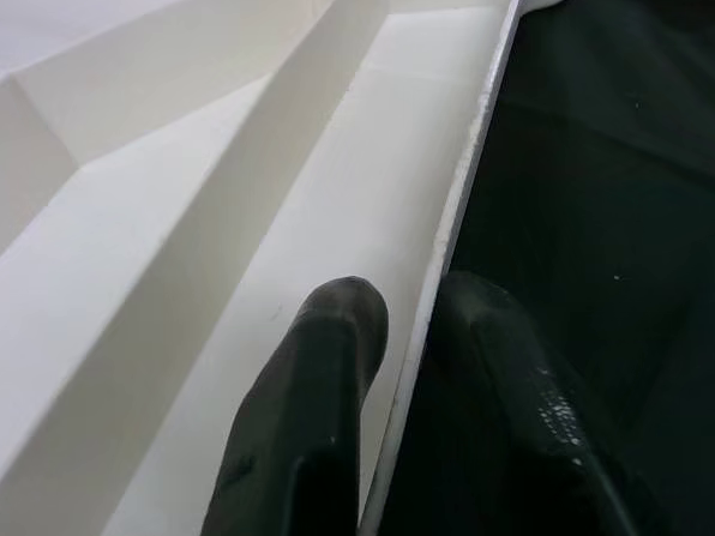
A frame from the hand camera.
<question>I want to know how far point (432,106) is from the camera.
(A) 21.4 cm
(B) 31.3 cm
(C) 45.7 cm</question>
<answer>A</answer>
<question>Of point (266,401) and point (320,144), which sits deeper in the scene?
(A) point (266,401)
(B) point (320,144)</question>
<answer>B</answer>
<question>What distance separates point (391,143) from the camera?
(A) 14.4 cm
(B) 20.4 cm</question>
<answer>B</answer>
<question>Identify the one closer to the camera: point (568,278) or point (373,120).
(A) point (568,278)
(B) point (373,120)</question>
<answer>A</answer>
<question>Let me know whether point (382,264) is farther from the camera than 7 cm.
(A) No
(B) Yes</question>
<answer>B</answer>
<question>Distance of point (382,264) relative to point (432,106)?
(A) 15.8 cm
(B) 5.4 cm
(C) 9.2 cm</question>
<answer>C</answer>
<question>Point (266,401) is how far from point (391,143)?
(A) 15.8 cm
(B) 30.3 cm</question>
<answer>A</answer>
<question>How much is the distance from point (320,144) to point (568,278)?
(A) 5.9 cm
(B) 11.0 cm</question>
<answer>B</answer>
